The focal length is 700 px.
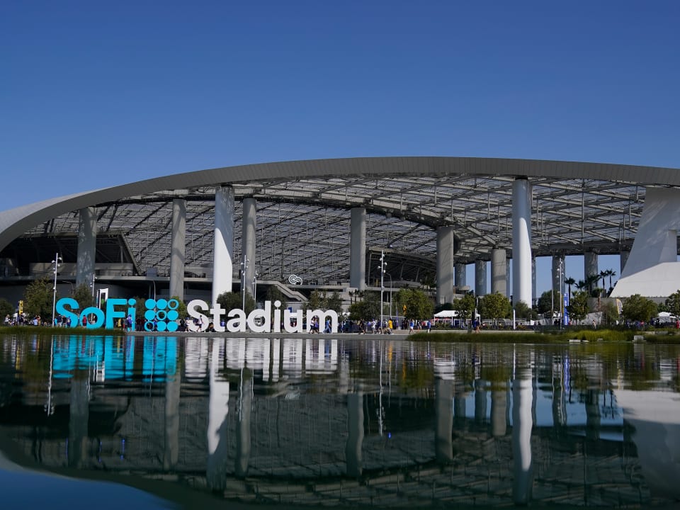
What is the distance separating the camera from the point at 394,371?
15.7 metres

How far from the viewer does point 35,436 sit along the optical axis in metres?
6.46

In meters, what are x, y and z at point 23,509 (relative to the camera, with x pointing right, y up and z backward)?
(-1.83, -1.47, -4.13)

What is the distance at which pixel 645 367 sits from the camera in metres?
17.9

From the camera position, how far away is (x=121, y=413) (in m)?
8.05

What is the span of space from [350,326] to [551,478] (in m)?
58.9

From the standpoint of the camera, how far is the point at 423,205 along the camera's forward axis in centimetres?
6989

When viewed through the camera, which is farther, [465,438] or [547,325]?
[547,325]

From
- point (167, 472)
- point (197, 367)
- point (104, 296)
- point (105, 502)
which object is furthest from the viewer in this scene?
point (104, 296)

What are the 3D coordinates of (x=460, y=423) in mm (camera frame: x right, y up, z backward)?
(1292, -1808, -7509)

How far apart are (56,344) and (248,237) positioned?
3791 centimetres

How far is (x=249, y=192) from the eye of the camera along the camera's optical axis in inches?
2603

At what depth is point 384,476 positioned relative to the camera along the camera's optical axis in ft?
16.8

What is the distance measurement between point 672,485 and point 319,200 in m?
63.9

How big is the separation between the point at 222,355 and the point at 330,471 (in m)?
17.9

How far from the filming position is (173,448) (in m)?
6.05

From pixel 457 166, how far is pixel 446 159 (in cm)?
106

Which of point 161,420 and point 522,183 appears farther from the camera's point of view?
point 522,183

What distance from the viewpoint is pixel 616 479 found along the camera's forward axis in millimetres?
4977

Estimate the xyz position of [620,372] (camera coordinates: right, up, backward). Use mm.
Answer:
(6307, -2648, -15569)

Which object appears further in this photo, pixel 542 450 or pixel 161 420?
pixel 161 420

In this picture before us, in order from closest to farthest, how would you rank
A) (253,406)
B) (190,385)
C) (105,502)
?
(105,502)
(253,406)
(190,385)

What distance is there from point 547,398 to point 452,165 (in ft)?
153
